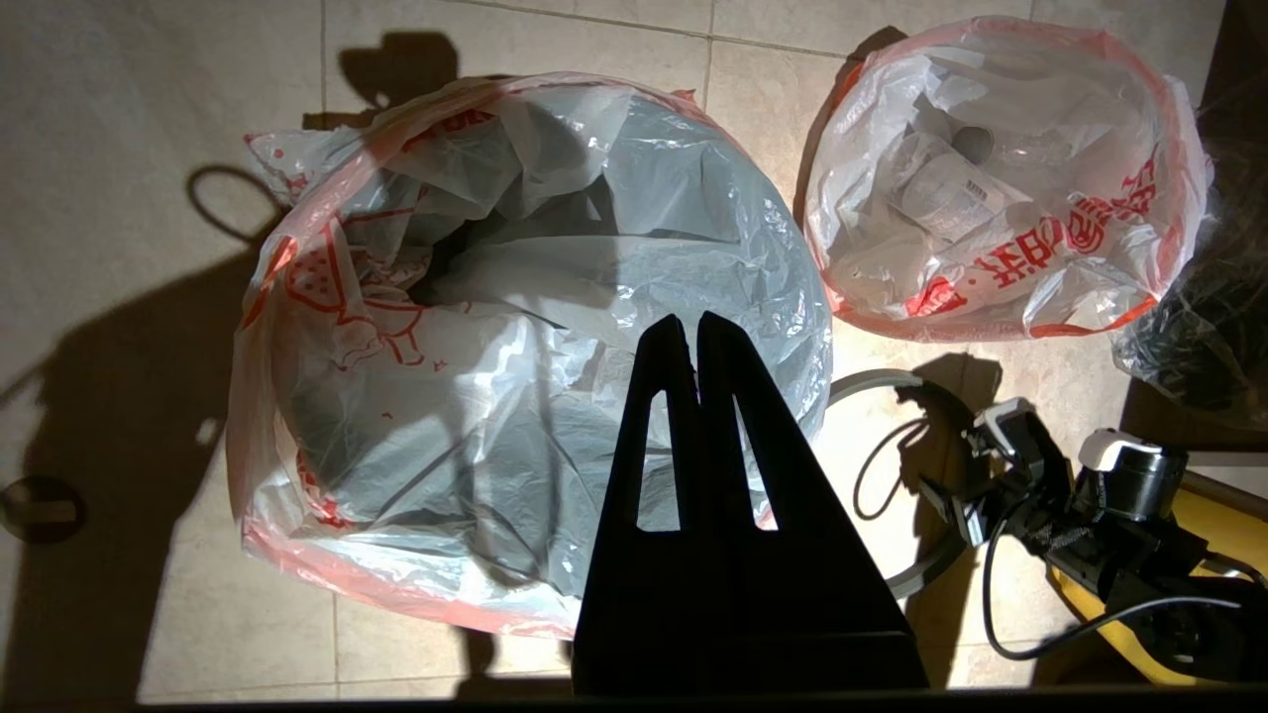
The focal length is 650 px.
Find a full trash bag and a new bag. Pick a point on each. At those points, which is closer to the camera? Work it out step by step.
Full trash bag: at (991, 198), depth ≈ 42.6 cm
New bag: at (555, 297), depth ≈ 33.4 cm
Comparison: 33.4 < 42.6
Closer: new bag
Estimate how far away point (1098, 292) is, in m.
0.330
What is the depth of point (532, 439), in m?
0.361
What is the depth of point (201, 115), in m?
0.506
